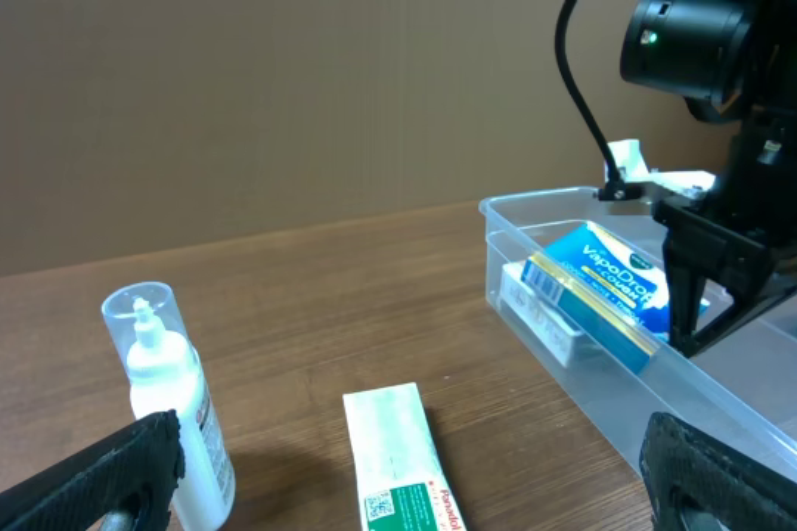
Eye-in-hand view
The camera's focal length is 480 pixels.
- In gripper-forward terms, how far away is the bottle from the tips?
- 107 millimeters
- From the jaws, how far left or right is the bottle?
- 120 millimeters left
